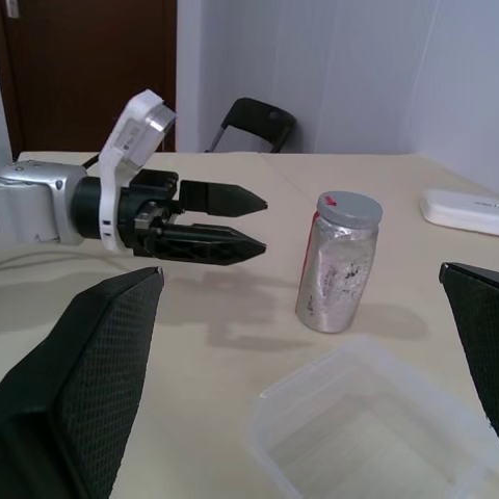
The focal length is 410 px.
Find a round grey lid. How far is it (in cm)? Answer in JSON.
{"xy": [353, 210], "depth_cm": 29.8}
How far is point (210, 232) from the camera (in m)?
0.275
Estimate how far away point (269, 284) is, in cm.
38.9
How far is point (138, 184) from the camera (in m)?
0.291
